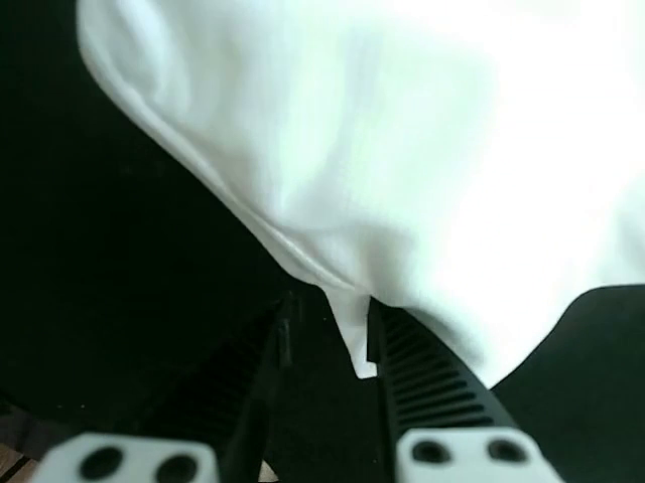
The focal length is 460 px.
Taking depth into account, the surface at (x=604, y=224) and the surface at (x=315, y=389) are 0.106 m apart.
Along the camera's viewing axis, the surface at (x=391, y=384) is 0.094 m out.
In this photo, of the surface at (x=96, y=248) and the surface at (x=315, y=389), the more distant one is the surface at (x=315, y=389).
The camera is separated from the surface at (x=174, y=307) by 0.147 m.
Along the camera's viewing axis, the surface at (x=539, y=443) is 0.170 m out.
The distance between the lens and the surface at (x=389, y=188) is 0.110 m.
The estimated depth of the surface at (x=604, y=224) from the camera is 0.116 m.
